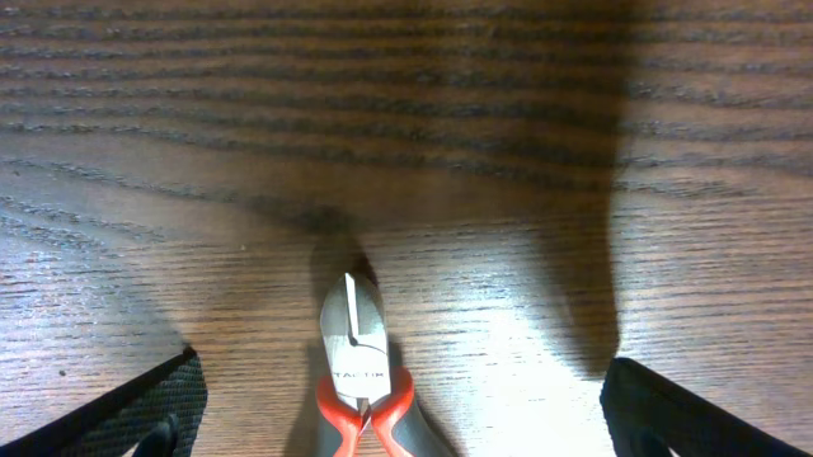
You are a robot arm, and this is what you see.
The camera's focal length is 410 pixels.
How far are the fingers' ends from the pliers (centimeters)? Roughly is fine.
1 cm
